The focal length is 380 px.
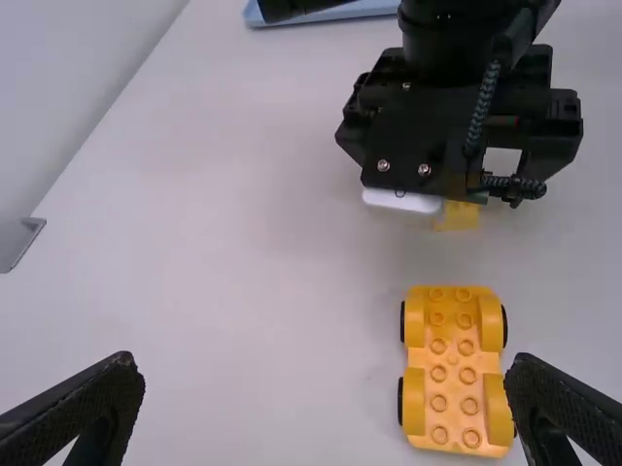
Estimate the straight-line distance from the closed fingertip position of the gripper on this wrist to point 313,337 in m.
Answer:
0.177

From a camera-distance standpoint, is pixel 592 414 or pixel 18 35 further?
pixel 18 35

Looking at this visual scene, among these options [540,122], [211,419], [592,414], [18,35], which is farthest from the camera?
[18,35]

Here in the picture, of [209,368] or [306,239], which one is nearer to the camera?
[209,368]

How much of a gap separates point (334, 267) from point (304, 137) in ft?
0.500

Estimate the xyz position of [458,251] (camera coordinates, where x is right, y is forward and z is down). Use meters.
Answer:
(0.101, 0.277, 0.011)

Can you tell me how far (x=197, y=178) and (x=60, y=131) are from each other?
218mm

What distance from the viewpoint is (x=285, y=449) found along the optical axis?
9.20 inches

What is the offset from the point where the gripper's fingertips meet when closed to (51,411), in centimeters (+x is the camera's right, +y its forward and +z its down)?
(-4.7, -3.0, -0.4)

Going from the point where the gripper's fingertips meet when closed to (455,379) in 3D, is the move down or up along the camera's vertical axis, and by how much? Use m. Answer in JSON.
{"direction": "down", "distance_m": 0.046}

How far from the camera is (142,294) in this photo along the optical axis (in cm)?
32.3

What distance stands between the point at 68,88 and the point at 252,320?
399mm

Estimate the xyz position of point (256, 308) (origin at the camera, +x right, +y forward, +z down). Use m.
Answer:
(-0.048, 0.290, 0.055)

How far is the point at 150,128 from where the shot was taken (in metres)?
0.451

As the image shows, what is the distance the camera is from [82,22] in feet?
1.546

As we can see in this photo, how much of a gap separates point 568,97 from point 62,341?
40.6 cm

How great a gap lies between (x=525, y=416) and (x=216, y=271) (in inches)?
10.52

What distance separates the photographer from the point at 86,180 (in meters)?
0.427

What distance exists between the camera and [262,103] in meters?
0.426

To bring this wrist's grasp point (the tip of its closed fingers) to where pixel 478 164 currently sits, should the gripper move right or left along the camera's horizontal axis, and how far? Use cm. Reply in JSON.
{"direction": "right", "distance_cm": 7.4}

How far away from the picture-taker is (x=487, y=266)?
0.266 m

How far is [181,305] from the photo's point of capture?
1.011 feet

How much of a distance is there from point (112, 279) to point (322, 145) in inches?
9.05

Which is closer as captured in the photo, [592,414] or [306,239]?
[592,414]

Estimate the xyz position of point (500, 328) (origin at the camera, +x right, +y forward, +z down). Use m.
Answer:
(0.102, 0.214, 0.052)

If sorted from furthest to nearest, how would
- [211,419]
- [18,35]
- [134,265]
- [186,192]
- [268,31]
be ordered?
[268,31] > [18,35] > [186,192] > [134,265] > [211,419]

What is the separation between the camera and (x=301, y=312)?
11.04 inches
